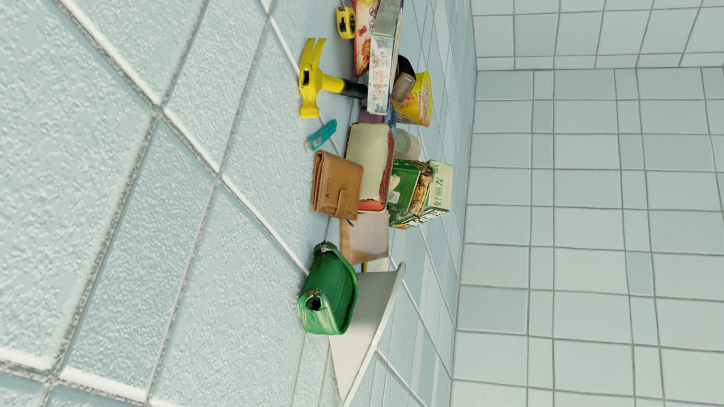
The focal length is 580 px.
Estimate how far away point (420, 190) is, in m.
1.344
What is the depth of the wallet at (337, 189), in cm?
100.3
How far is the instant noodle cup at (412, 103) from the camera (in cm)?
139.9
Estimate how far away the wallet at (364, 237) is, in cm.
113.6
